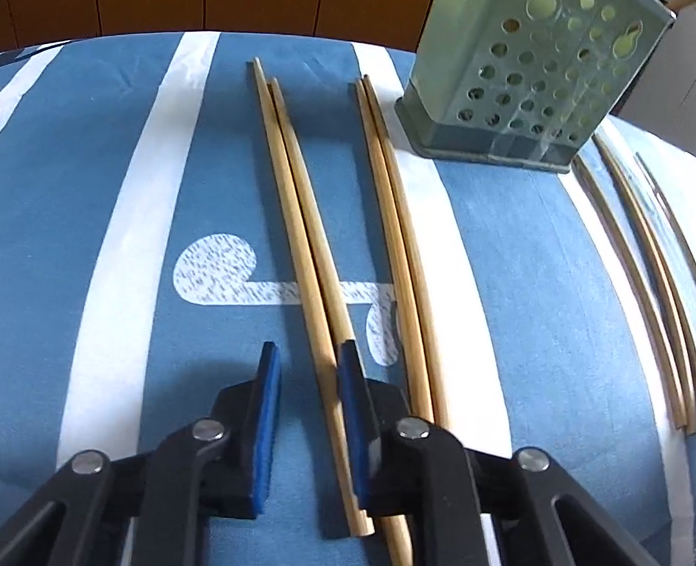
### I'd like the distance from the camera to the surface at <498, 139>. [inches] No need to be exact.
8 in

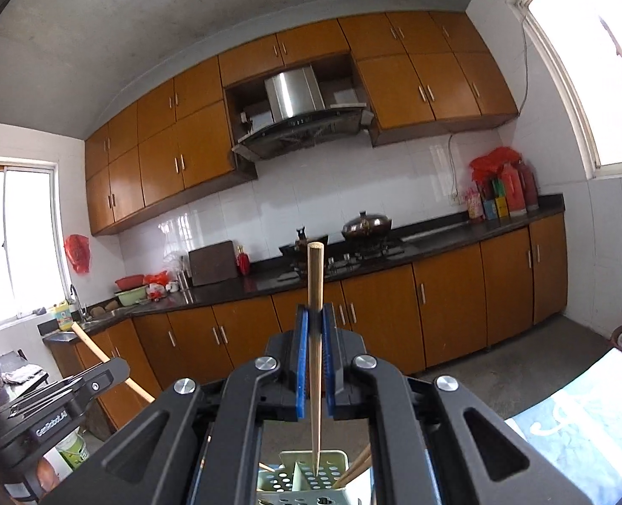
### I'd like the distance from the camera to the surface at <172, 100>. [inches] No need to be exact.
61 in

